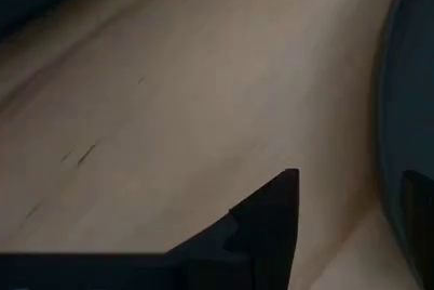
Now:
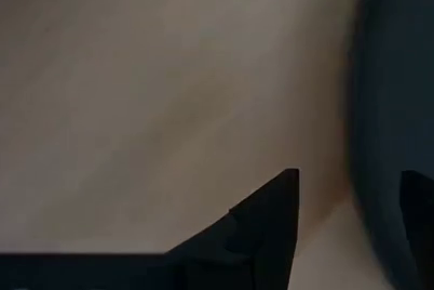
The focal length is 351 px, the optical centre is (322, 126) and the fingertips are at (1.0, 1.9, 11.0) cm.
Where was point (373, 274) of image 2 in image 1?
[397, 284]
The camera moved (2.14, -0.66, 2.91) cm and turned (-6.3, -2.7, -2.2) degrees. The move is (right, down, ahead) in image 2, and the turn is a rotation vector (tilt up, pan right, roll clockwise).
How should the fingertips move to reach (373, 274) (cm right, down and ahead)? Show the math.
Match in image 1: (397, 284)
Lens distortion: small
Corrected for the turn = (397, 284) rotated by (6.3, 2.7, 2.2) degrees = (406, 244)
Shift in x = 406 - 373 = 33 px
Pixels from centre = 406 - 322 = 84 px
Depth = (focal length · move right - pixels from centre · move ahead) / shift = (351 · 2.14 - 84 · 2.91) / 33 = (751.14 - 244.44) / 33 = 506.7 / 33 = 15.4 cm
Right of the camera = (x - centre x) · depth / focal length = (373 - 322) · 15.4 / 351 = 2.2 cm
Down from the camera = (y - centre y) · depth / focal length = (274 - 126) · 15.4 / 351 = 6.5 cm
Offset = (right, down, depth) - fingertips = (2.2, 6.5, 15.4) - (1.0, 1.9, 11.0) = (1.2, 4.6, 4.4) cm
Would closing now pinch that exact spot? no
